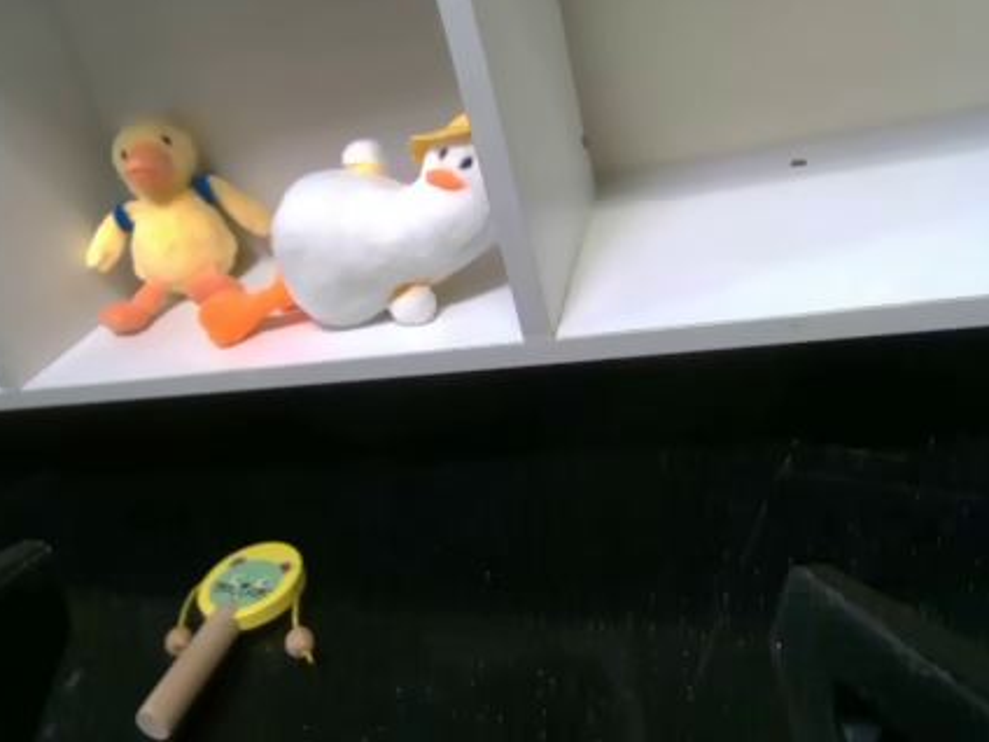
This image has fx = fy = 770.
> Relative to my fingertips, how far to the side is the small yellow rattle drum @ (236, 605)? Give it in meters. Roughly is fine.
I need to move sideways to line up with the small yellow rattle drum @ (236, 605), and the move is 0.09 meters left.
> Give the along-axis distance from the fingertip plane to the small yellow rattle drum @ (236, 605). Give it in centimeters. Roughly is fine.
Counting only the direction the gripper points, the small yellow rattle drum @ (236, 605) is ahead of the jaw tips by 16 centimeters.
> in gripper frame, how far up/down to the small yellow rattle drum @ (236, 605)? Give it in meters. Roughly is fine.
The up/down offset of the small yellow rattle drum @ (236, 605) from the tool axis, in the gripper's frame, is 0.19 meters down.
